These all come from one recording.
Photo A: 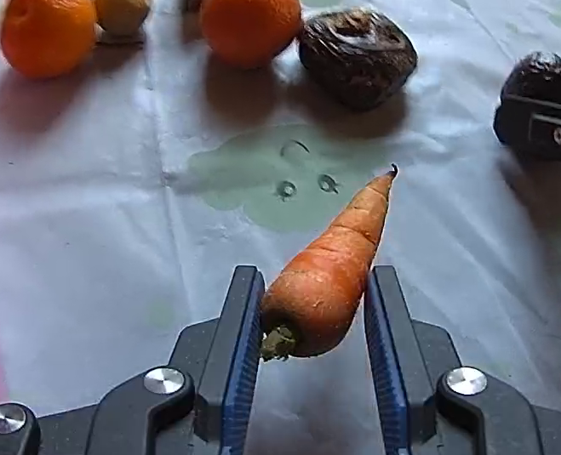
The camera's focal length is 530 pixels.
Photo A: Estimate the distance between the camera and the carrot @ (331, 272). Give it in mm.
117
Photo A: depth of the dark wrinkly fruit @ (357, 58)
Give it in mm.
181
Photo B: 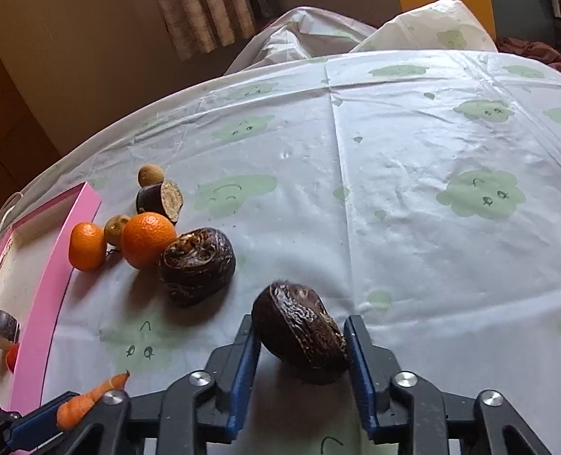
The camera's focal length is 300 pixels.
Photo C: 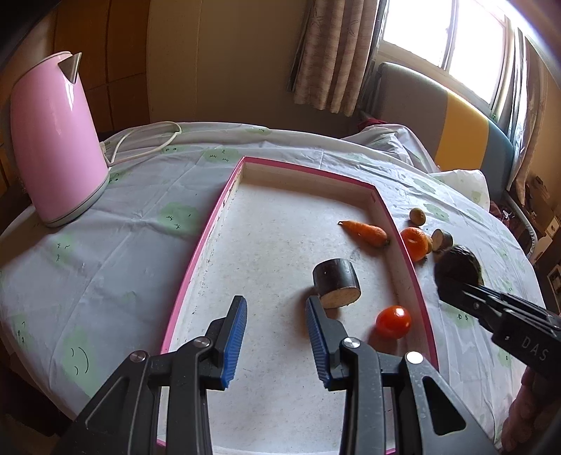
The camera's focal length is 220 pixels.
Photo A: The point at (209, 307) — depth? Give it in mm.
146
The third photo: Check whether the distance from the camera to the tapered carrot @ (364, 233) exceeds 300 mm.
no
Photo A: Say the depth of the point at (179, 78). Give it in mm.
193
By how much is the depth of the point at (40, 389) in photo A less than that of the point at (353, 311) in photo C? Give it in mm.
42
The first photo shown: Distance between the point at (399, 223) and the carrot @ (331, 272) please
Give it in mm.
61
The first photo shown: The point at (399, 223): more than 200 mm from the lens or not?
no
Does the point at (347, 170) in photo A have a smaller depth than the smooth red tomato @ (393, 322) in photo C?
no
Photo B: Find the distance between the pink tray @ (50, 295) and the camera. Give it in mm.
184
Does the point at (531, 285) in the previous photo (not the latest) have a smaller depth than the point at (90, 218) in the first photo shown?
yes
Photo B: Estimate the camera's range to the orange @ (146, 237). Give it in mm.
168
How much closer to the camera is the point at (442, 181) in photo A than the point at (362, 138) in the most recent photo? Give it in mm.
484
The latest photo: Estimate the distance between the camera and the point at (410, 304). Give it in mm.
162
